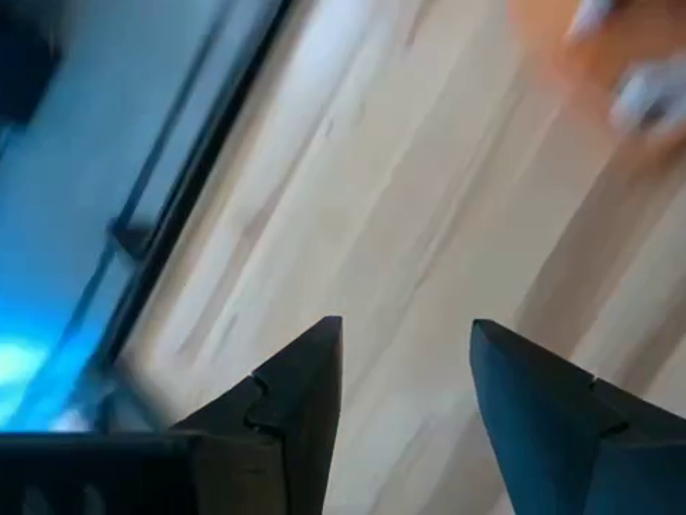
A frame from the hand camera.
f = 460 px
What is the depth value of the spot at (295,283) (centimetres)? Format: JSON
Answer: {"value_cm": 41.0}
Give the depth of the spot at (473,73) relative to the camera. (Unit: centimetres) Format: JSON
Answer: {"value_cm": 35.8}
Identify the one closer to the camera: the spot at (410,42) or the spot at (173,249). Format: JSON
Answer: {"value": "spot at (410,42)"}
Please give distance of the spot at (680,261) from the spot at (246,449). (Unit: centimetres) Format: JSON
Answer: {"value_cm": 31.9}
